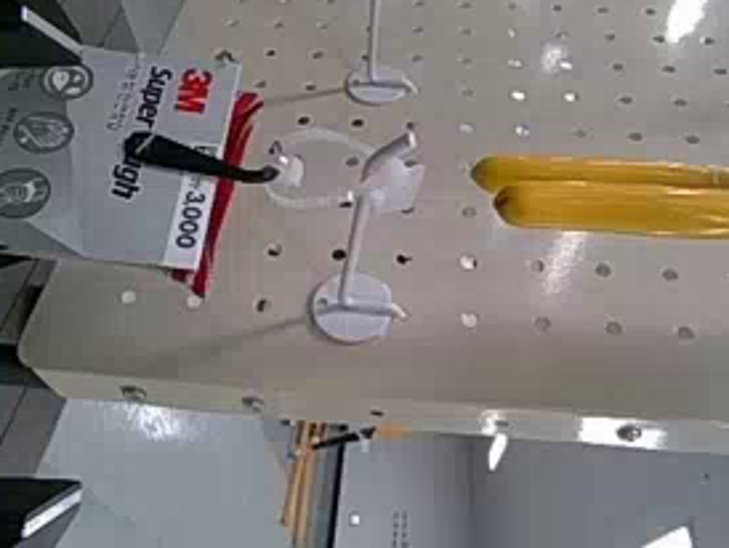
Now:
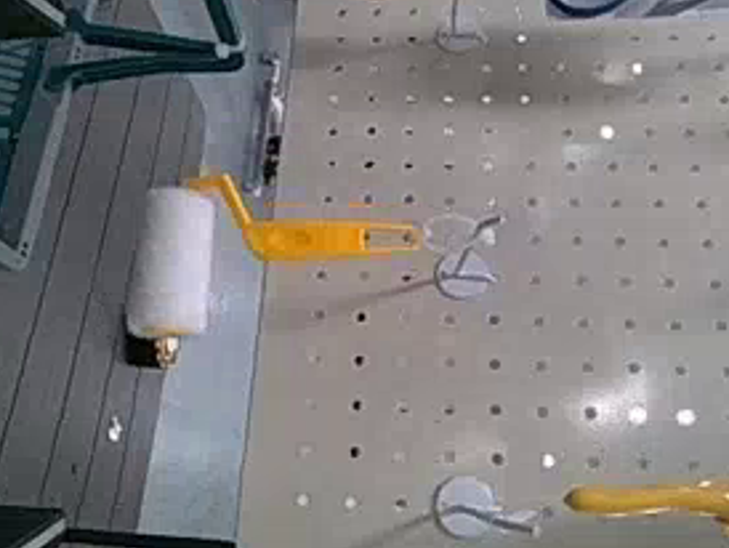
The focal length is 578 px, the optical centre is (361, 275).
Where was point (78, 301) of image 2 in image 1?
out of view
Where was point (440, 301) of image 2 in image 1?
[348, 107]
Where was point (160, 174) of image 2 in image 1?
hidden
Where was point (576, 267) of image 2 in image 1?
[513, 83]
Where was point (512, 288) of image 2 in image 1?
[436, 98]
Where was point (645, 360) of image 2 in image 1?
hidden
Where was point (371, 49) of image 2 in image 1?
out of view
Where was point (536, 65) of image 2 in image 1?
out of view
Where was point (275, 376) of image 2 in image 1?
hidden
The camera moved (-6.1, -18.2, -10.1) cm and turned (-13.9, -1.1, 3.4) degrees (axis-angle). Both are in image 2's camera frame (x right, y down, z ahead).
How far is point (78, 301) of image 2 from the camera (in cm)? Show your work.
Same point in image 1: out of view, so can't triangulate
Depth by eye ≈ 64.9 cm
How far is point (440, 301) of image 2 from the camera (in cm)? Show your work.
Same point in image 1: (348, 107)
Lens distortion: small
Without the rotation = (348, 107) rotated by (13.9, 1.1, -3.4) degrees = (343, -59)
Parallax in y = -59 − 301 = -360 px
Pixels from centre = -59 − 275 = -334 px
Depth = (focal length × move down − pixels from centre × move ahead) / parallax = (578 × (-18.2) − (-334) × (-10.1)) / (-360) = (-10519.6 − 3373.4) / (-360) = -13893 / (-360) = 38.6 cm
